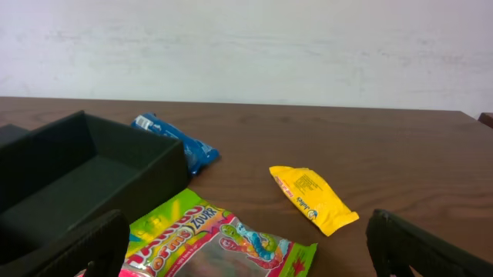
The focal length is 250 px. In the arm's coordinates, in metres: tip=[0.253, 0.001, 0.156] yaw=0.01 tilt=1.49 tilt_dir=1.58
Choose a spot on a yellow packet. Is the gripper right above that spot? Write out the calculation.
Yellow packet: at (312, 198)
Where the gripper would land: below the image
Offset right in the image ≈ 0.084 m
Offset up in the image ≈ 0.170 m
Image right, in the arm's axes = (cos(yaw), sin(yaw)) = (cos(0.01), sin(0.01)) = (1.000, 0.010)
Image up, in the arm's axes = (-sin(yaw), cos(yaw)) = (-0.010, 1.000)
Move = offset right * image right + offset up * image up = 0.084 * (1.000, 0.010) + 0.170 * (-0.010, 1.000) = (0.082, 0.171) m
New position = tip + move = (0.253, 0.001) + (0.082, 0.171) = (0.335, 0.172) m
Length of the move = sqrt(0.082^2 + 0.171^2) = 0.190 m
Lined up (within 0.02 m)? 0.190 >= 0.02, so no
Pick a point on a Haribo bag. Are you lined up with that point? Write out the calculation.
Haribo bag: at (211, 246)
Where the gripper would land: below the image
Offset right in the image ≈ -0.032 m
Offset up in the image ≈ 0.096 m
Image right, in the arm's axes = (cos(yaw), sin(yaw)) = (cos(0.01), sin(0.01)) = (1.000, 0.010)
Image up, in the arm's axes = (-sin(yaw), cos(yaw)) = (-0.010, 1.000)
Move = offset right * image right + offset up * image up = -0.032 * (1.000, 0.010) + 0.096 * (-0.010, 1.000) = (-0.033, 0.096) m
New position = tip + move = (0.253, 0.001) + (-0.033, 0.096) = (0.220, 0.097) m
Length of the move = sqrt((-0.033)^2 + 0.096^2) = 0.102 m
Lined up (within 0.02 m)? 0.102 >= 0.02, so no
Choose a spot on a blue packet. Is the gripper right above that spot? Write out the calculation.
Blue packet: at (197, 151)
Where the gripper would land: below the image
Offset right in the image ≈ -0.073 m
Offset up in the image ≈ 0.259 m
Image right, in the arm's axes = (cos(yaw), sin(yaw)) = (cos(0.01), sin(0.01)) = (1.000, 0.010)
Image up, in the arm's axes = (-sin(yaw), cos(yaw)) = (-0.010, 1.000)
Move = offset right * image right + offset up * image up = -0.073 * (1.000, 0.010) + 0.259 * (-0.010, 1.000) = (-0.076, 0.258) m
New position = tip + move = (0.253, 0.001) + (-0.076, 0.258) = (0.177, 0.259) m
Length of the move = sqrt((-0.076)^2 + 0.258^2) = 0.269 m
Lined up (within 0.02 m)? 0.269 >= 0.02, so no
